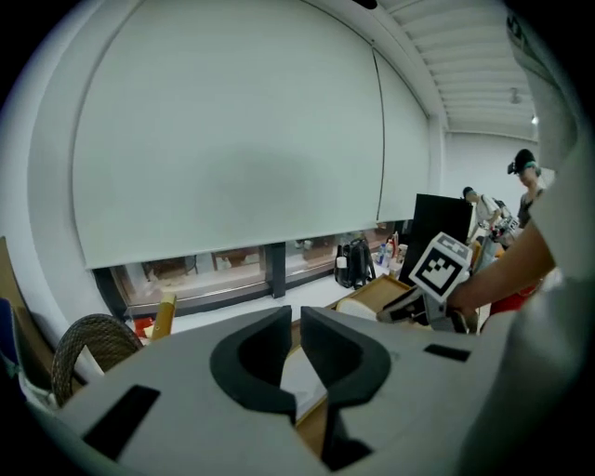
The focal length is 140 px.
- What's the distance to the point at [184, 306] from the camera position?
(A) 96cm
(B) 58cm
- (B) 58cm
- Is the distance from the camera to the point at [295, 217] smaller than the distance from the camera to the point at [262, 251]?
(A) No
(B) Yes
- (B) Yes
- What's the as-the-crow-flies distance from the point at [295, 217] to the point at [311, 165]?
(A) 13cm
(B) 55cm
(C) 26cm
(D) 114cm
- (C) 26cm
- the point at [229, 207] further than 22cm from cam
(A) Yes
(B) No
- (A) Yes
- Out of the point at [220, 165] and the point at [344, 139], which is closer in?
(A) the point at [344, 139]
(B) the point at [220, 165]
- (B) the point at [220, 165]
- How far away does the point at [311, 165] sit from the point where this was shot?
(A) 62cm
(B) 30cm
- (A) 62cm
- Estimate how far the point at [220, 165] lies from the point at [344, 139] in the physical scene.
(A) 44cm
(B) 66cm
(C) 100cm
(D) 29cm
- (B) 66cm
